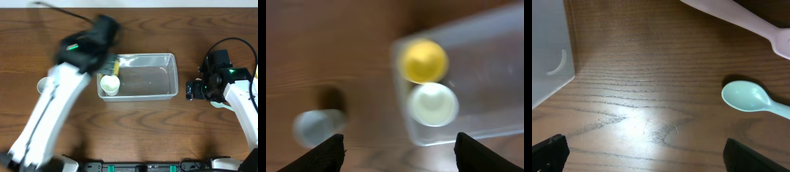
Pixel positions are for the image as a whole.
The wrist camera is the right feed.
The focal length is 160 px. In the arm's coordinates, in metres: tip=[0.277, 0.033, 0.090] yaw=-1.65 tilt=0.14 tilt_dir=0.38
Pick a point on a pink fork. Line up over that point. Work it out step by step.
Pink fork: pixel (755, 22)
Where the gripper would land: (649, 93)
Offset right in the picture ≈ 0.100 m
Offset up in the picture ≈ 0.077 m
Picture right, in the arm's axes = (cos(yaw), sin(yaw)) = (cos(-1.65), sin(-1.65)) = (-0.079, -0.997)
Picture up, in the arm's axes = (-sin(yaw), cos(yaw)) = (0.997, -0.079)
Move = offset right * picture right + offset up * picture up = 0.100 * (-0.079, -0.997) + 0.077 * (0.997, -0.079) = (0.069, -0.106) m
Goal = tip + move = (0.277, 0.033) + (0.069, -0.106) = (0.346, -0.073) m
Length of the move = sqrt(0.069^2 + (-0.106)^2) = 0.126 m
Lined up already (within 0.02 m)? 0.126 >= 0.02, so no
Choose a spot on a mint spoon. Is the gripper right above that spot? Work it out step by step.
Mint spoon: pixel (748, 97)
Where the gripper would land: (649, 93)
Offset right in the picture ≈ 0.108 m
Offset up in the picture ≈ 0.002 m
Picture right, in the arm's axes = (cos(yaw), sin(yaw)) = (cos(-1.65), sin(-1.65)) = (-0.079, -0.997)
Picture up, in the arm's axes = (-sin(yaw), cos(yaw)) = (0.997, -0.079)
Move = offset right * picture right + offset up * picture up = 0.108 * (-0.079, -0.997) + 0.002 * (0.997, -0.079) = (-0.007, -0.108) m
Goal = tip + move = (0.277, 0.033) + (-0.007, -0.108) = (0.270, -0.075) m
Length of the move = sqrt((-0.007)^2 + (-0.108)^2) = 0.108 m
Lined up (within 0.02 m)? 0.108 >= 0.02, so no
